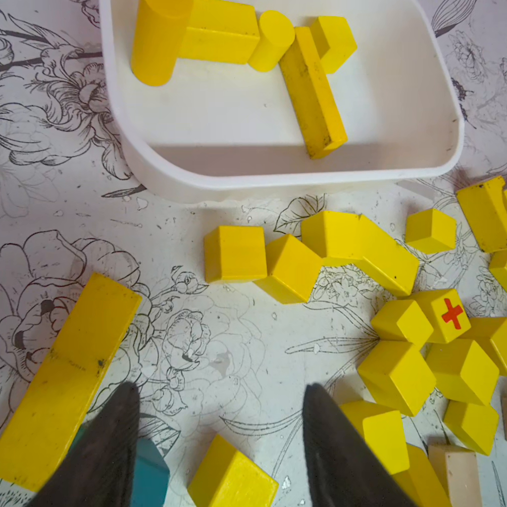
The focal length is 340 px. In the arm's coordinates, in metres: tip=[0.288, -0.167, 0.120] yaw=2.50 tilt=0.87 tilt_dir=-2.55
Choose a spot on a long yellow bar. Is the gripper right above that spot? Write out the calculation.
Long yellow bar: at (65, 385)
Spot straight below the gripper: (154, 370)
Gap right in the image: about -0.045 m
Gap up in the image: about -0.004 m
Image right, in the arm's axes = (cos(yaw), sin(yaw)) = (cos(2.50), sin(2.50)) = (-0.801, 0.598)
Image up, in the arm's axes = (-sin(yaw), cos(yaw)) = (-0.598, -0.801)
Move = gap right * image right + gap up * image up = -0.045 * (-0.801, 0.598) + (-0.004) * (-0.598, -0.801) = (0.038, -0.024) m
Goal = tip + move = (0.288, -0.167) + (0.038, -0.024) = (0.326, -0.191) m
Distance to move = sqrt(0.038^2 + (-0.024)^2) = 0.045 m
Lined up (within 0.02 m)? 0.045 >= 0.02, so no
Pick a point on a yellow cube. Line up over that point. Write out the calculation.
Yellow cube: at (231, 483)
Spot straight below the gripper: (154, 370)
Gap right in the image: about 0.036 m
Gap up in the image: about -0.046 m
Image right, in the arm's axes = (cos(yaw), sin(yaw)) = (cos(2.50), sin(2.50)) = (-0.801, 0.598)
Image up, in the arm's axes = (-sin(yaw), cos(yaw)) = (-0.598, -0.801)
Move = gap right * image right + gap up * image up = 0.036 * (-0.801, 0.598) + (-0.046) * (-0.598, -0.801) = (-0.001, 0.058) m
Goal = tip + move = (0.288, -0.167) + (-0.001, 0.058) = (0.287, -0.109) m
Distance to move = sqrt((-0.001)^2 + 0.058^2) = 0.058 m
Already lined up (within 0.02 m)? 0.058 >= 0.02, so no
